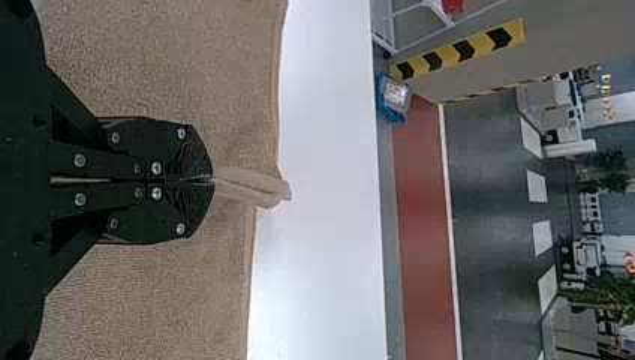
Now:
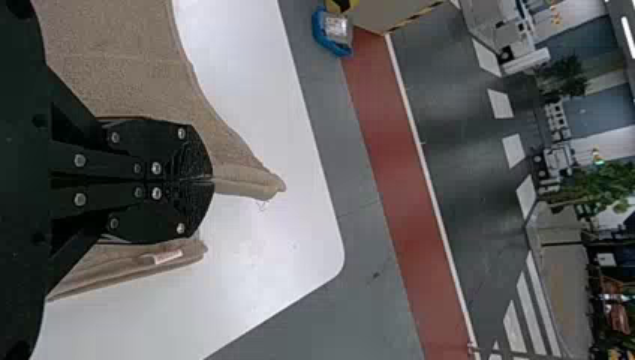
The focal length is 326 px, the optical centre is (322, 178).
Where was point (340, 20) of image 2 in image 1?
[400, 88]
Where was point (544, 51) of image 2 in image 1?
[591, 143]
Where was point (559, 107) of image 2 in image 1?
[595, 198]
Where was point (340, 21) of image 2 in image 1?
[400, 89]
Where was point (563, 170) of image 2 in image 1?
[591, 268]
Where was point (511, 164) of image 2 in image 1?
[537, 252]
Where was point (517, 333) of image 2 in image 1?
out of view
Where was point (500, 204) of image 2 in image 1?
[519, 291]
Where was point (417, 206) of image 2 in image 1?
[436, 287]
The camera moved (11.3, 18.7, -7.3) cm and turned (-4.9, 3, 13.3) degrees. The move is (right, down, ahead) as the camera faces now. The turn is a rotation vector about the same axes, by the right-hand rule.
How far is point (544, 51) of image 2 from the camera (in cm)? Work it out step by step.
Match in image 1: (591, 143)
Lens distortion: small
With the camera's turn undone = (591, 143) rotated by (4.9, -3, -13.3) degrees = (551, 58)
Shift in x = 551 - 544 = 7 px, too small to triangulate
Estimated depth ≈ 722.6 cm
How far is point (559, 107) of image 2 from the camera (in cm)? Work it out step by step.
Match in image 1: (595, 198)
Lens distortion: small
With the camera's turn undone = (595, 198) rotated by (4.9, -3, -13.3) degrees = (563, 111)
Shift in x = 563 - 559 = 4 px, too small to triangulate
Estimated depth ≈ 1182.2 cm
